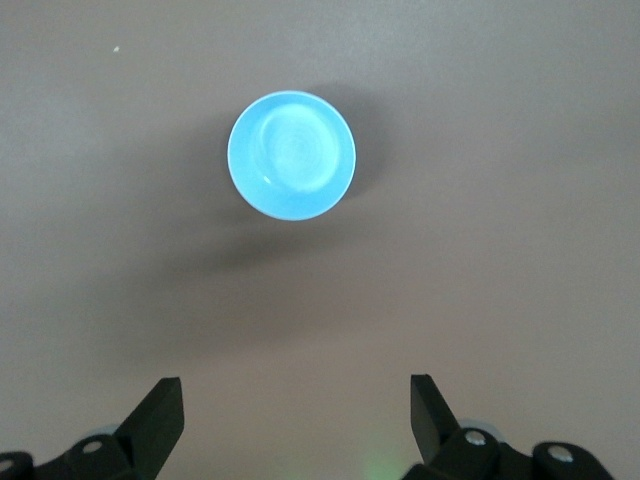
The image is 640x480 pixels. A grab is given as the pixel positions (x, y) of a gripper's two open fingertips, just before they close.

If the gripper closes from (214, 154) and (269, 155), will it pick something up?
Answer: Yes

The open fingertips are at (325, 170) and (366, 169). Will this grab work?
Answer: Yes

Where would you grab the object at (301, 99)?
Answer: [[228, 121], [258, 136]]

